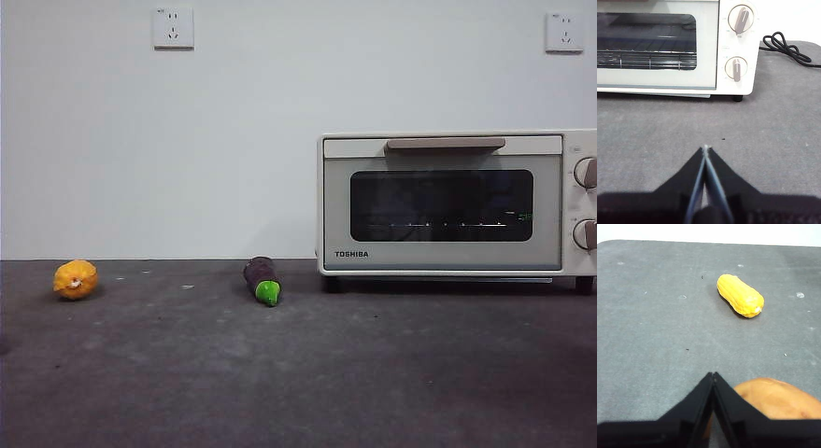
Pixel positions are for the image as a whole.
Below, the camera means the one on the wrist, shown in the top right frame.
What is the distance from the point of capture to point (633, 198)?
0.055 metres

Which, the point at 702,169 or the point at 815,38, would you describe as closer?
the point at 702,169

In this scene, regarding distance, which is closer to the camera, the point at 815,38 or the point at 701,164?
the point at 701,164

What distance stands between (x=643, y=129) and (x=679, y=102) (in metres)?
0.096

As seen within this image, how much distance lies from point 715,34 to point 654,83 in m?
0.135

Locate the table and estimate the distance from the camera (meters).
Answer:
(787, 131), 0.338 meters

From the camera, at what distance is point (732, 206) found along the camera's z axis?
0.065 metres

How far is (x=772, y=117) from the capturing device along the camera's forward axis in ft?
1.206

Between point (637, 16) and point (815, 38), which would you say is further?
point (815, 38)

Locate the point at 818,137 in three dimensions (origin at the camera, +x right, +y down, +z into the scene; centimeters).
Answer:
(16.9, 4.0, 32.8)

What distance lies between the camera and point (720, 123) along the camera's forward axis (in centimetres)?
34.7

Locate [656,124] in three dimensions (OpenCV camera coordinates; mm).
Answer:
(-86, 21, 340)

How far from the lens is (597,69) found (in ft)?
1.163

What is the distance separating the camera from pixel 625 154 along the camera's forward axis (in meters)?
0.284

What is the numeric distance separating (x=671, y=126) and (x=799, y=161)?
0.637 feet

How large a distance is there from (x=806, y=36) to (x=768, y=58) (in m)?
0.244

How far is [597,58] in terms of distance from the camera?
0.344m

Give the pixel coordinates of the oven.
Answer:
[648, 46]

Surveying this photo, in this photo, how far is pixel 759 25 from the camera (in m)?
0.309
